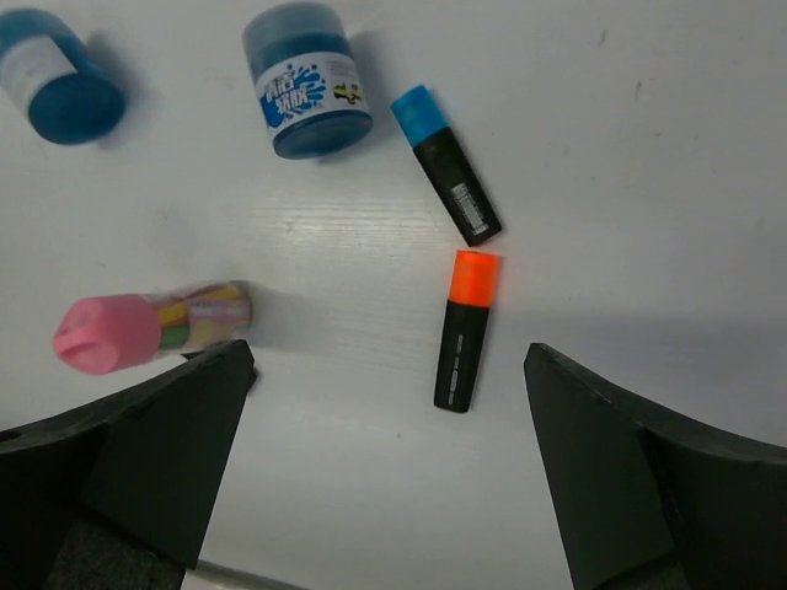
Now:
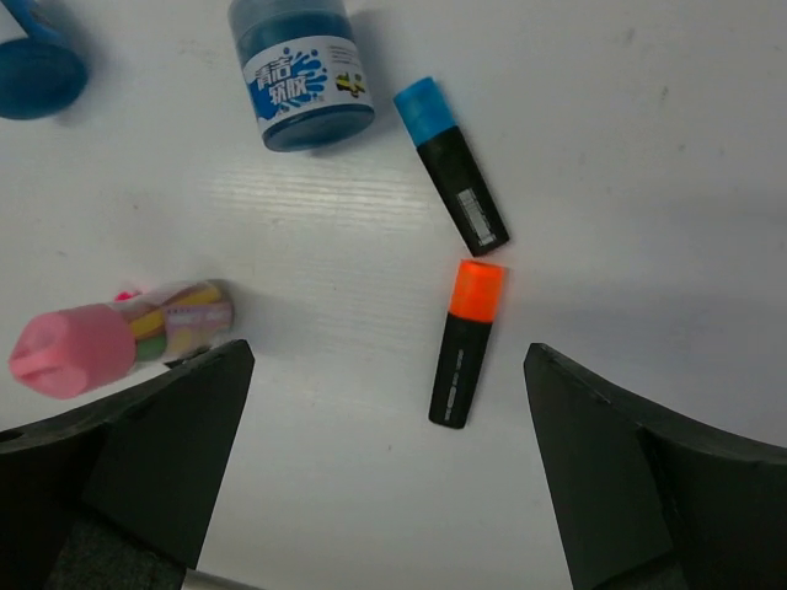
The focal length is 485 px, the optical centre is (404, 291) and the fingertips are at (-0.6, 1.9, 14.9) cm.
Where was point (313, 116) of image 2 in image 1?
[313, 121]
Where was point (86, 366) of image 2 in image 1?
[118, 346]
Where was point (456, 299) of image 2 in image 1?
[454, 286]
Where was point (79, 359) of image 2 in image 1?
[113, 338]
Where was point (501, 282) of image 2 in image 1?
[495, 269]
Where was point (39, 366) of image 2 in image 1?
[79, 342]
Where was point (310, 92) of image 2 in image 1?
[311, 101]
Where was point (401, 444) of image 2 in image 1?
[409, 431]
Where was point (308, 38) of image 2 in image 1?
[309, 54]
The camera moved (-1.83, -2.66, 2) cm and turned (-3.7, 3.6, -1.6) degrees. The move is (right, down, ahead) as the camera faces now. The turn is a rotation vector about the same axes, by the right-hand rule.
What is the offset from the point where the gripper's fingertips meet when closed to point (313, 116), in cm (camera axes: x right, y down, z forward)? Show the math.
In image 1: (313, 121)
Lens distortion: small
Corrected for the turn = (313, 121) rotated by (3.7, -3.6, 1.6) degrees = (284, 79)
Shift in y = 79 - 116 = -37 px
Pixels from centre = 79 - 291 = -212 px
Depth = (focal length * move down - pixels from centre * move ahead) / shift = (485 * (-2.66) - (-212) * 2) / (-37) = (-1290.1 - (-424)) / (-37) = -866.1 / (-37) = 23.4 cm
Right of the camera = (x - centre x) * depth / focal length = (313 - 404) * 23.4 / 485 = -4.4 cm
Down from the camera = (y - centre y) * depth / focal length = (116 - 291) * 23.4 / 485 = -8.4 cm
Offset = (right, down, depth) - fingertips = (-4.4, -8.4, 23.4) - (-0.6, 1.9, 14.9) = (-3.8, -10.3, 8.5) cm
Between the fingers? no
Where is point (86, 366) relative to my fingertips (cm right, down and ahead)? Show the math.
In image 1: (118, 346)
Lens distortion: small
Corrected for the turn = (118, 346) rotated by (3.7, -3.6, 1.6) degrees = (76, 307)
Shift in y = 307 - 366 = -59 px
Pixels from centre = 307 - 291 = 16 px
Depth = (focal length * move down - pixels from centre * move ahead) / shift = (485 * (-2.66) - 16 * 2) / (-59) = (-1290.1 - 32) / (-59) = -1322.1 / (-59) = 22.4 cm
Right of the camera ≈ -14.9 cm
Down from the camera ≈ 3.5 cm
Offset = (right, down, depth) - fingertips = (-14.9, 3.5, 22.4) - (-0.6, 1.9, 14.9) = (-14.3, 1.6, 7.5) cm
Between the fingers? no
